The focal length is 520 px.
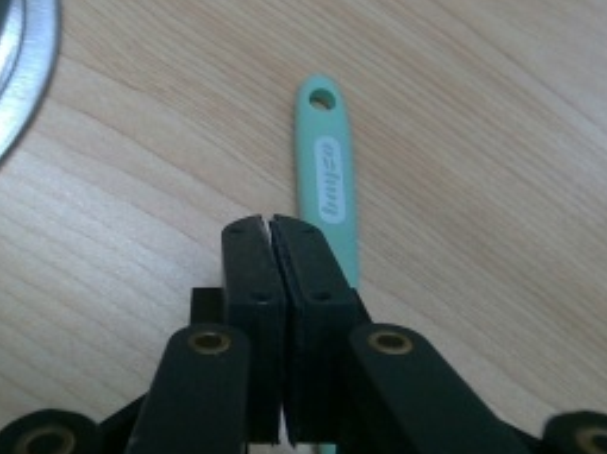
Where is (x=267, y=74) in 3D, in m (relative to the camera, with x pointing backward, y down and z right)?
(-0.151, -0.044, -0.011)

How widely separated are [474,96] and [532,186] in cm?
3.2

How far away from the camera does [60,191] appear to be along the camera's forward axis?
125 mm

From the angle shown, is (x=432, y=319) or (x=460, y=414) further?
(x=432, y=319)

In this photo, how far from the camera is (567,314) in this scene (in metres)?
0.150

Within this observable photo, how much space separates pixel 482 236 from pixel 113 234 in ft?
0.327

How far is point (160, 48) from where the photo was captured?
0.145m

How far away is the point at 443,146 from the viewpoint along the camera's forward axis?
15.8 centimetres

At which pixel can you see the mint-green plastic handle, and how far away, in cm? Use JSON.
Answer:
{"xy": [327, 179], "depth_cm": 13.9}

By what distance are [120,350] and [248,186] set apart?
5.4 cm

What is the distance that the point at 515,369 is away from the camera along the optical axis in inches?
5.58

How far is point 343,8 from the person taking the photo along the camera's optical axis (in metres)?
0.165

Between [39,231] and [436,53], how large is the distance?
0.129 m

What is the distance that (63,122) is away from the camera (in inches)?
5.14

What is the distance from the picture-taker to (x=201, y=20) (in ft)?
0.496

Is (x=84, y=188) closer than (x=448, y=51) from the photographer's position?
Yes

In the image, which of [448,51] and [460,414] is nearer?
[460,414]

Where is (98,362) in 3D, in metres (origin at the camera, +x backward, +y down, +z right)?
(-0.115, 0.032, -0.048)
